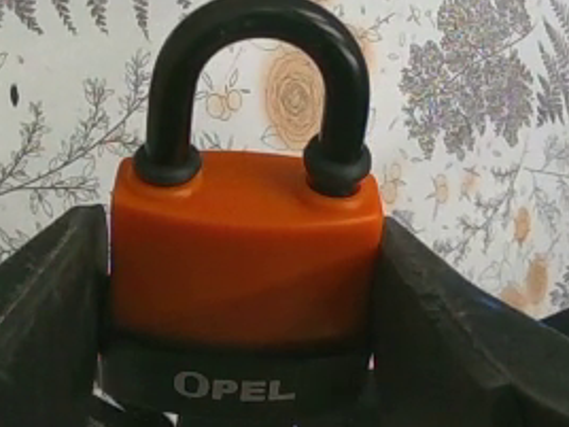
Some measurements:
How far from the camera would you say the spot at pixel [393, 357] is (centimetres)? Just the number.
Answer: 11.6
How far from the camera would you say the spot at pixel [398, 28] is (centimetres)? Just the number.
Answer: 40.2
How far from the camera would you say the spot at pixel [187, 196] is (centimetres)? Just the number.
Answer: 12.5
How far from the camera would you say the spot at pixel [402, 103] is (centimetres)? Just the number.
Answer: 40.7
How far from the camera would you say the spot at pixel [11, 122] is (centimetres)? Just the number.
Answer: 24.9
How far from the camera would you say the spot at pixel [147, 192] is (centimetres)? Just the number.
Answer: 12.4
